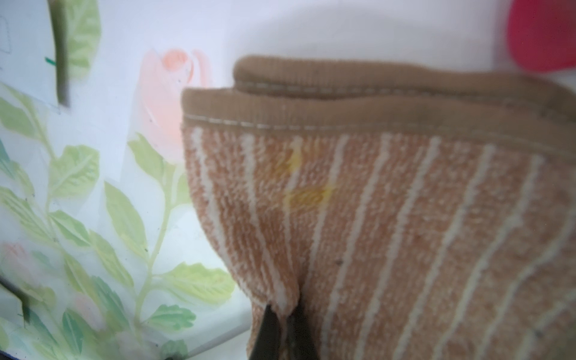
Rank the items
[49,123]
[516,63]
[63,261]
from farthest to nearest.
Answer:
[63,261], [49,123], [516,63]

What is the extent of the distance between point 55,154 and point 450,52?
0.208 metres

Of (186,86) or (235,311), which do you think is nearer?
(186,86)

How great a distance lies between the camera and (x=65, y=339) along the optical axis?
20.2 centimetres

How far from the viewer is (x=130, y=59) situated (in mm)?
96

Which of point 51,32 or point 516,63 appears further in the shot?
point 51,32

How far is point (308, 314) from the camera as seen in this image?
0.292ft

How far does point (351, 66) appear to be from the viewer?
0.074 metres

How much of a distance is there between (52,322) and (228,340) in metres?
0.198

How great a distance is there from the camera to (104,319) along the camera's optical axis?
0.171m

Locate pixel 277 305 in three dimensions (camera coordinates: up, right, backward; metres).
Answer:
(-0.044, -0.002, -0.080)

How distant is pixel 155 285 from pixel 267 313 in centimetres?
10.8

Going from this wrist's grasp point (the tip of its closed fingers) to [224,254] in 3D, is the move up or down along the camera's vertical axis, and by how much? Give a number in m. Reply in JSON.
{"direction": "up", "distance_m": 0.021}

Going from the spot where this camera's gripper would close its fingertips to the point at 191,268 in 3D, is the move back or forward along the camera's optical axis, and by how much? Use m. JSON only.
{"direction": "forward", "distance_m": 0.034}

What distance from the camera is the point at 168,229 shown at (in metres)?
0.123

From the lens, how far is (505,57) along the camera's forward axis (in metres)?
0.063

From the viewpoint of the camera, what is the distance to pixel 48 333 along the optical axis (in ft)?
0.682

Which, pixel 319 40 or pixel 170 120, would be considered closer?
pixel 319 40

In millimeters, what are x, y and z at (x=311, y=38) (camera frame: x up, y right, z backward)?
(51, 10, -75)

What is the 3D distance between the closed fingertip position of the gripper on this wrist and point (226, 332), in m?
0.075

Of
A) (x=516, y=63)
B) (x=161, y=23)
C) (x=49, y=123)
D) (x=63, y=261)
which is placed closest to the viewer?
(x=516, y=63)

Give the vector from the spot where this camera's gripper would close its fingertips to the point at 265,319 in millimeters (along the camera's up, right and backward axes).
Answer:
(4, -7, 20)

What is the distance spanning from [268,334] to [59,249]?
0.189 m

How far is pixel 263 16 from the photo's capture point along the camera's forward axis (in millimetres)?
77

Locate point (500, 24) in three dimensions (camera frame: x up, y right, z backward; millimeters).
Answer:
(45, 66, -61)

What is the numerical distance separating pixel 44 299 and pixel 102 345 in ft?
0.219

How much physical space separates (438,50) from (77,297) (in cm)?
28.2
